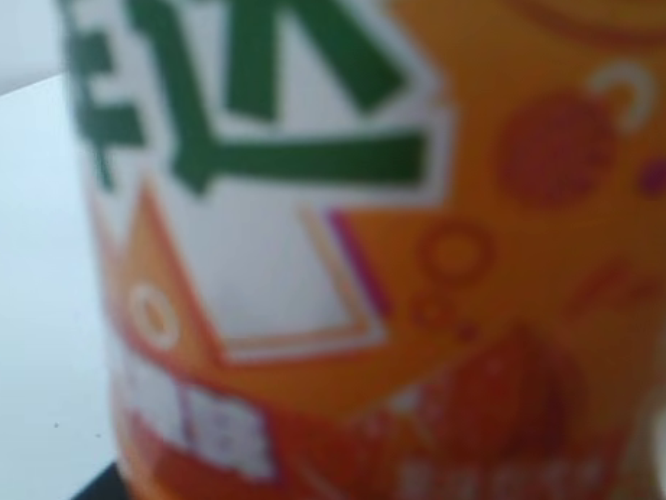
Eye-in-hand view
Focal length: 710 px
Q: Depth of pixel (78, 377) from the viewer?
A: Roughly 33.7 cm.
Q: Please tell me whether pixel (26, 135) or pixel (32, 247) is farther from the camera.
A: Pixel (26, 135).
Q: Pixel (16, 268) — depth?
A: Roughly 41.1 cm.
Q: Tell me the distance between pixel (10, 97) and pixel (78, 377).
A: Roughly 39.0 cm.
